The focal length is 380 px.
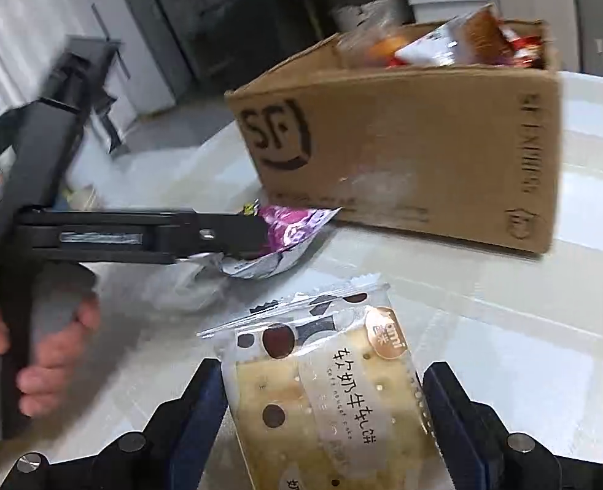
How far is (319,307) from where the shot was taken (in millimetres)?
133

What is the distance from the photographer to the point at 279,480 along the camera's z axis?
0.324 feet

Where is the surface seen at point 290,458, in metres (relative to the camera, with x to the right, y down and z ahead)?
(-0.004, 0.064, 0.101)

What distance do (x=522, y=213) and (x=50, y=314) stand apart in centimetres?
26.6

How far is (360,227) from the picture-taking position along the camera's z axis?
0.870 ft

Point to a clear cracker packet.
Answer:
[333,422]

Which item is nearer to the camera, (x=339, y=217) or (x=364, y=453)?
(x=364, y=453)

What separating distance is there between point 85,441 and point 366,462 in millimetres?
223

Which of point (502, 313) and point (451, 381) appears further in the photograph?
point (502, 313)

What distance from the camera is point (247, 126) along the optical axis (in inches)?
9.68

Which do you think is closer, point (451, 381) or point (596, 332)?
point (451, 381)

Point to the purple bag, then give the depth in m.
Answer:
(293,227), 0.241 m

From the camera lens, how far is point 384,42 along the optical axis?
0.898 feet

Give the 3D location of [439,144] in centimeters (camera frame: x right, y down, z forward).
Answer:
(6.9, -5.1, 17.6)

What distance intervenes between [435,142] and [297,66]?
18.1 centimetres

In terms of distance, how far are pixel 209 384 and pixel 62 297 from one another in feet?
0.44

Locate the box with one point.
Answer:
[404,158]

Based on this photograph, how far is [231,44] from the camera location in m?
2.06

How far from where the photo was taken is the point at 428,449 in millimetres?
98

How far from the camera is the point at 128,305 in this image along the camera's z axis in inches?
12.05
